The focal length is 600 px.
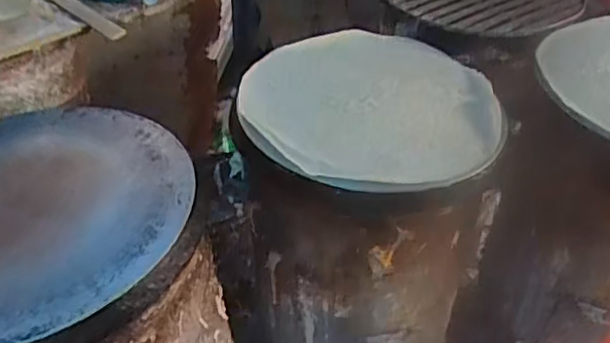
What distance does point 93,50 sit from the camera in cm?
140.3

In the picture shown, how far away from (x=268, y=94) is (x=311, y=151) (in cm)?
11.7

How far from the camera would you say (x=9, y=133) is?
0.803m

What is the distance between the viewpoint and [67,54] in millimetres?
969

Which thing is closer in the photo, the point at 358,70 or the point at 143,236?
the point at 143,236

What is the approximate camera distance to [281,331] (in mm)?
996

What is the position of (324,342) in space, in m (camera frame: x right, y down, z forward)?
(0.031, 0.275, 0.950)

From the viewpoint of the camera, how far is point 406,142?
0.773m

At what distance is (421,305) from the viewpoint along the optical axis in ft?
2.916

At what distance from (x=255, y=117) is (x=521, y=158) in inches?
17.69

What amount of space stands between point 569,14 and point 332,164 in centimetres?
56.5

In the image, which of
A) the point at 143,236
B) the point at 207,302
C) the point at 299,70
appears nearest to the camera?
the point at 143,236

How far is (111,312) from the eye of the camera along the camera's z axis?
0.713 m

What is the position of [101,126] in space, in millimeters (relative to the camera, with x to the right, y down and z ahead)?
(-263, -58, 819)

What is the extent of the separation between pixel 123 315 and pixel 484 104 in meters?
0.545

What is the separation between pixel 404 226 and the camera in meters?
0.762

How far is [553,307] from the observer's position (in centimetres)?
98.2

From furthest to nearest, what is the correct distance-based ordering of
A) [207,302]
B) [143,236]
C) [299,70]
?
[299,70] > [207,302] > [143,236]

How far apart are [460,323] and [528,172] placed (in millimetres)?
483

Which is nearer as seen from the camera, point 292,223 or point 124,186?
point 124,186

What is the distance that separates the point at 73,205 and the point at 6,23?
1.135ft

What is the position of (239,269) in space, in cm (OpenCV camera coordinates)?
(-15.0, 22.7, 139.9)

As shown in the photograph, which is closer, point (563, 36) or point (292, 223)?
point (292, 223)
